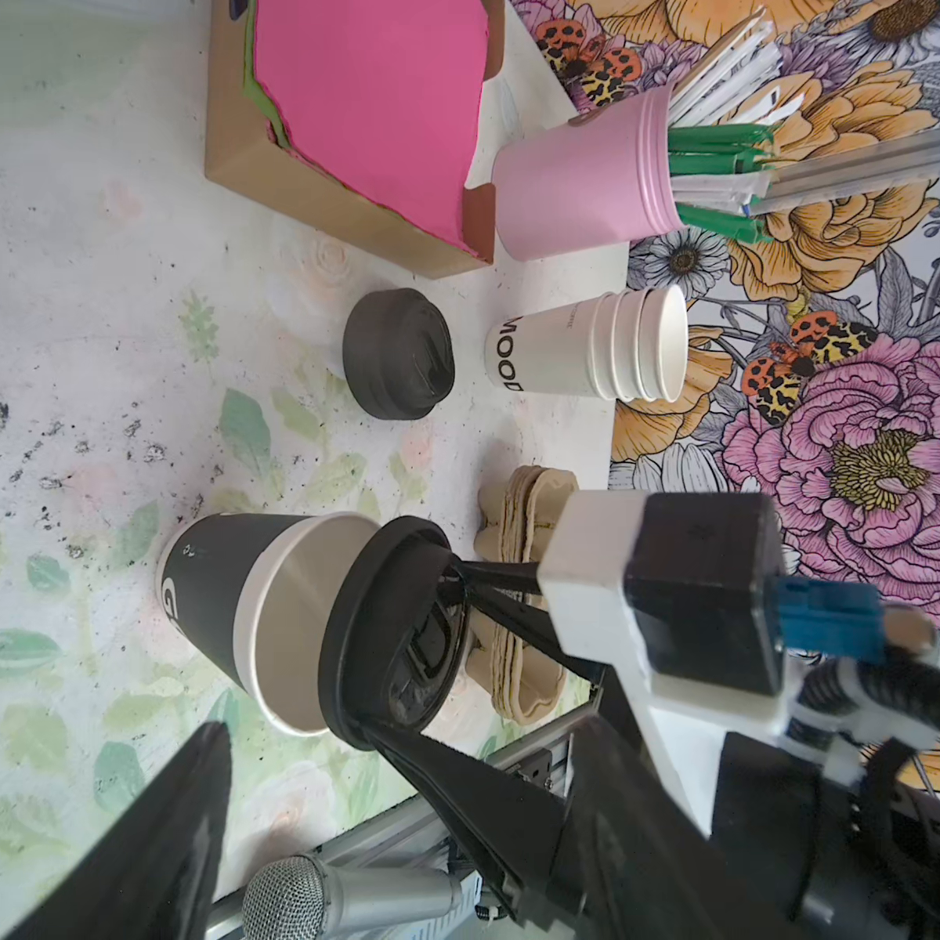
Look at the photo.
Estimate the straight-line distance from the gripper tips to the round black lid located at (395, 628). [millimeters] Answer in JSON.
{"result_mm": 99}

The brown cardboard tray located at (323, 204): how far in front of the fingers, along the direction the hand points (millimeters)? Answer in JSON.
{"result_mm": 279}

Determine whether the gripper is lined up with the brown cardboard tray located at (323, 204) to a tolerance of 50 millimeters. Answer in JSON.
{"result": false}

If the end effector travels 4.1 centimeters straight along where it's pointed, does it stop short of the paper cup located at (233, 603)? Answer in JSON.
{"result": true}

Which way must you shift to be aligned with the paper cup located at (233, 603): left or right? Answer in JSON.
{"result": "left"}

